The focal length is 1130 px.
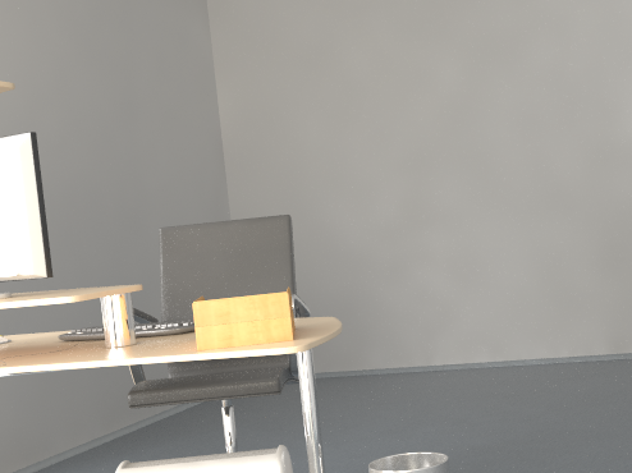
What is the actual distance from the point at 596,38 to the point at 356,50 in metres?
1.52

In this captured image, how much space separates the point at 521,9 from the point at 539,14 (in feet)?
0.38

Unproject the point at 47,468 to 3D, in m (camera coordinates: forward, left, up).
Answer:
(5.36, 1.24, -1.08)

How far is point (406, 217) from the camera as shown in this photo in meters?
7.19

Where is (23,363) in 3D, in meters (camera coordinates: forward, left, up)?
(2.86, 0.72, -0.31)

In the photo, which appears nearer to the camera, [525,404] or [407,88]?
[525,404]

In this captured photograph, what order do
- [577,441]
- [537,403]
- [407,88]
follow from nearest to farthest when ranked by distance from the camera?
[577,441] < [537,403] < [407,88]

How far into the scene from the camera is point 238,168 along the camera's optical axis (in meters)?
7.58

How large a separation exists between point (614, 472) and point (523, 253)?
9.97 ft

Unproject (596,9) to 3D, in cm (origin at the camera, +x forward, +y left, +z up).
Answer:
(672, -168, 136)

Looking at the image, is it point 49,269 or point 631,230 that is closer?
point 49,269

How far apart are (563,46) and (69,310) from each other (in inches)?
129

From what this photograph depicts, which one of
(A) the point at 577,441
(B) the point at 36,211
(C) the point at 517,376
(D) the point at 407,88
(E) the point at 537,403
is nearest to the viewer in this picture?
(B) the point at 36,211

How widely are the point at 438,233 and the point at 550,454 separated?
2.86m

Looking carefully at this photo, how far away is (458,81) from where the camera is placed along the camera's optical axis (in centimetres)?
703

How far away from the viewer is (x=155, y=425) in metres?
6.27

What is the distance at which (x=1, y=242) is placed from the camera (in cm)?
298

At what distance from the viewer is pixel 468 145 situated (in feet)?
23.1

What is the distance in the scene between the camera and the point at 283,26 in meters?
7.42

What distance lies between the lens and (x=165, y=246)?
419 cm

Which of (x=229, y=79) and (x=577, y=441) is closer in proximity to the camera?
(x=577, y=441)

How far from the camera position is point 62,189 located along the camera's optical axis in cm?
580

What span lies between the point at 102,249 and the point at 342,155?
187cm
